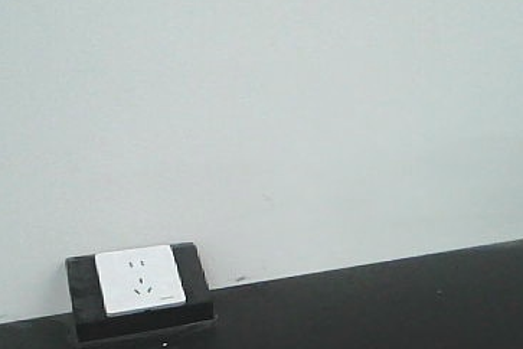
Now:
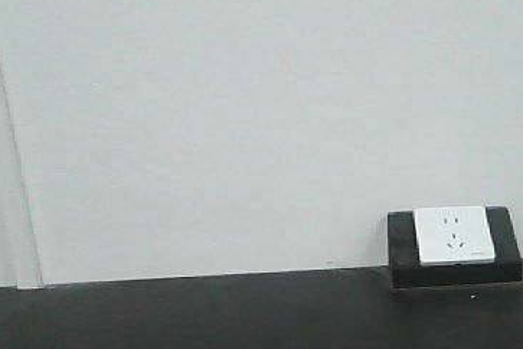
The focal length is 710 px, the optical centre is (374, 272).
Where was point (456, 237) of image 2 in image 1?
[143, 281]
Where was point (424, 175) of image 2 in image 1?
[103, 217]
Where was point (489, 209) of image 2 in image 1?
[175, 248]
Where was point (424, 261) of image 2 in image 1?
[110, 312]
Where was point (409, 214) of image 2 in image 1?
[91, 259]
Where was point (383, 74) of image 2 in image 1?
[45, 115]
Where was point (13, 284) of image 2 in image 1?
out of view
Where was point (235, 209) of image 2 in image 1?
out of view
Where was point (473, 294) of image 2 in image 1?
[165, 341]
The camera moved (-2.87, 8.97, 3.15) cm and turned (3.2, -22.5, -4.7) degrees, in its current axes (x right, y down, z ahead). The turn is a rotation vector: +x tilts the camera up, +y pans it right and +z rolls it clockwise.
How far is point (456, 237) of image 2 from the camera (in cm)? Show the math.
Match in image 1: (143, 281)
Lens distortion: small
Corrected for the turn = (143, 281) rotated by (-3.2, 22.5, 4.7) degrees = (428, 313)
Disparity in y = 313 - 237 = 76 px
Pixels from centre = 313 - 272 = 41 px
Depth = (focal length * move down - pixels from centre * move ahead) / disparity = (710 * 8.97 - 41 * 3.15) / 76 = (6368.7 - 129.15) / 76 = 6239.55 / 76 = 82.1 cm
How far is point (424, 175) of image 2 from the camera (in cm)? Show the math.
Match in image 1: (103, 217)
Lens distortion: small
Corrected for the turn = (103, 217) rotated by (-3.2, 22.5, 4.7) degrees = (397, 250)
Disparity in y = 250 - 175 = 75 px
Pixels from centre = 250 - 272 = -22 px
Depth = (focal length * move down - pixels from centre * move ahead) / disparity = (710 * 8.97 - (-22) * 3.15) / 75 = (6368.7 - (-69.3)) / 75 = 6438 / 75 = 85.8 cm
